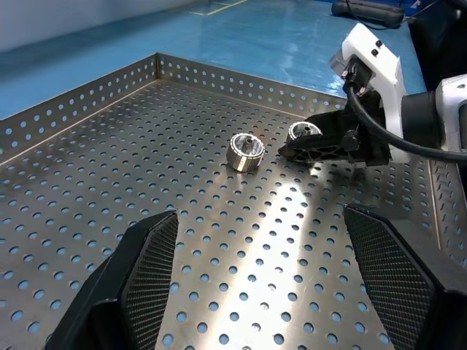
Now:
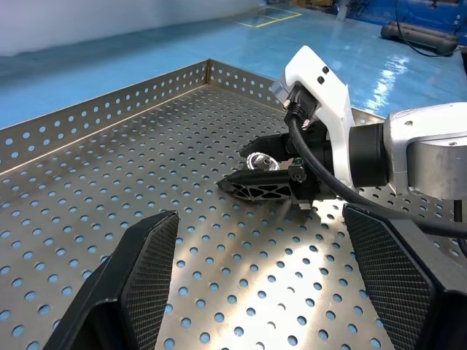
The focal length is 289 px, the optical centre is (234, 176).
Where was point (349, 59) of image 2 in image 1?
[304, 40]
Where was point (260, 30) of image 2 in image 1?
[211, 17]
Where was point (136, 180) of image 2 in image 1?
[88, 188]
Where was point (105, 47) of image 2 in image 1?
[46, 50]
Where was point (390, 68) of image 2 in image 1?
hidden
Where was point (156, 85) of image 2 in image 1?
[102, 86]
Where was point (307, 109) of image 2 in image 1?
moved
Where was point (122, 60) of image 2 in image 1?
[67, 62]
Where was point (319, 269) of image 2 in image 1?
[283, 254]
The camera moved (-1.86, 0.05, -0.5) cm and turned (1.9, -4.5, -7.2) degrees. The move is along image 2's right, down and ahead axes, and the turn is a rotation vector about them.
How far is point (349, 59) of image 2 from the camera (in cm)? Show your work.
Match in image 1: (304, 40)
Lens distortion: small
Without the rotation = (304, 40) rotated by (-1.9, 4.5, 7.2) degrees = (344, 60)
Disparity in x = 344 - 349 = -5 px, too small to triangulate
Depth by eye ≈ 64.3 cm
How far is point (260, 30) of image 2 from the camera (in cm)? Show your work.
Match in image 1: (211, 17)
Lens distortion: small
Without the rotation = (211, 17) rotated by (-1.9, 4.5, 7.2) degrees = (253, 29)
Disparity in x = 253 - 260 = -7 px, too small to triangulate
Depth by eye ≈ 76.4 cm
